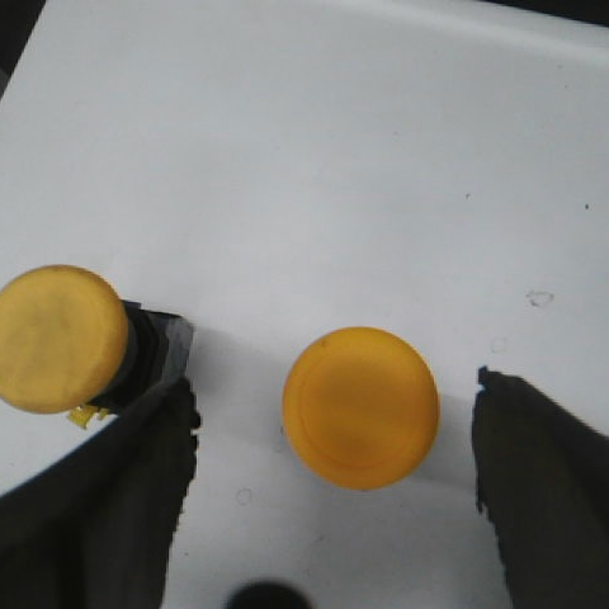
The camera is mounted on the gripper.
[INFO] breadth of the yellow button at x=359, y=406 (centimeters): 3.8
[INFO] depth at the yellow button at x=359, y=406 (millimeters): 150
